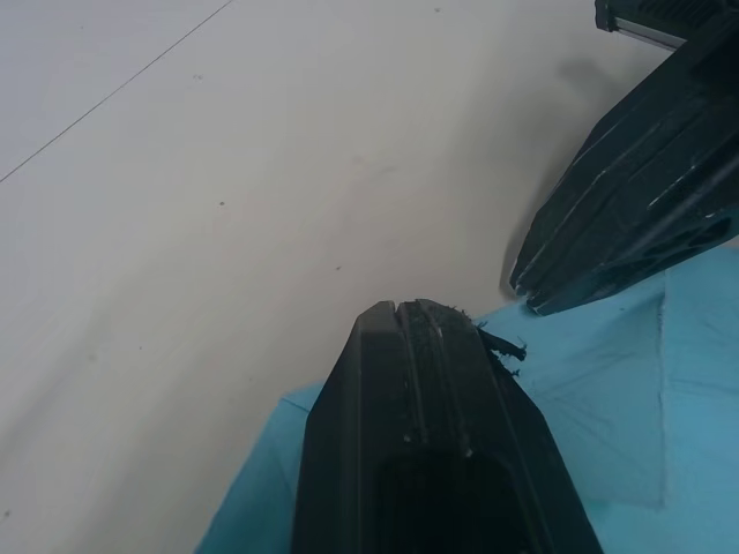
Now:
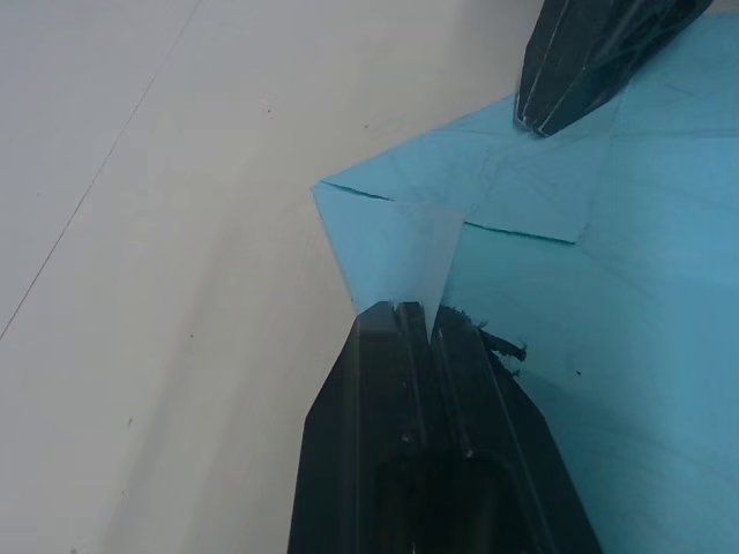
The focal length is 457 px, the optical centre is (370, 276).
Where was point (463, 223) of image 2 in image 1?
hidden
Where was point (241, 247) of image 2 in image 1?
[116, 368]
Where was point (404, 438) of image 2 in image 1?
on the gripper
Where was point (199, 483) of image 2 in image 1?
out of view
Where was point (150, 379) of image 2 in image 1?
out of view
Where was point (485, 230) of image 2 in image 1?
hidden
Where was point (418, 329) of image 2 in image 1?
on the gripper
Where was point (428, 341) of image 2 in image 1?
on the gripper
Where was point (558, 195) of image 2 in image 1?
hidden
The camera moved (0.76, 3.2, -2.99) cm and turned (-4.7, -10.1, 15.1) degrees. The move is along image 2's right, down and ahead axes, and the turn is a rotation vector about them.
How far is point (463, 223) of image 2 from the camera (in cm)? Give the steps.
In image 1: hidden, so can't triangulate
Depth by eye ≈ 10.7 cm
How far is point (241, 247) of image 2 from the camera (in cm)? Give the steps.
In image 1: (116, 368)
Lens distortion: small
Without the rotation = (116, 368) rotated by (4.7, 10.1, -15.1) degrees = (240, 372)
Shift in y = 372 - 247 = 125 px
Pixels from centre = 372 - 276 = 96 px
Depth = (focal length * move down - pixels from centre * move ahead) / shift = (457 * 3.2 - 96 * (-2.99)) / 125 = (1462.4 - (-287.04)) / 125 = 1749.44 / 125 = 14.0 cm
